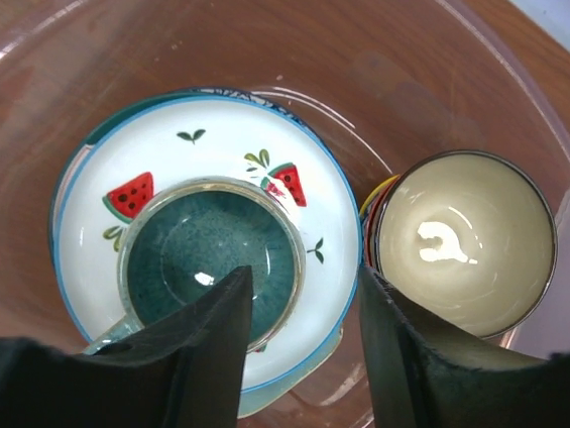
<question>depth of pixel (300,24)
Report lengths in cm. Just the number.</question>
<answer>37.7</answer>
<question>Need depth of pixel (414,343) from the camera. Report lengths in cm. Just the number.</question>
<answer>7.5</answer>
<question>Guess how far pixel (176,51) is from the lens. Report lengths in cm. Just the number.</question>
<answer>35.2</answer>
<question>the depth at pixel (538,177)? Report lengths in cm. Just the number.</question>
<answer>43.6</answer>
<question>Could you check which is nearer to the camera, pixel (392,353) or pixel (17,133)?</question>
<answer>pixel (392,353)</answer>
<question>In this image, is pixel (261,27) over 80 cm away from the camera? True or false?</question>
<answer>False.</answer>
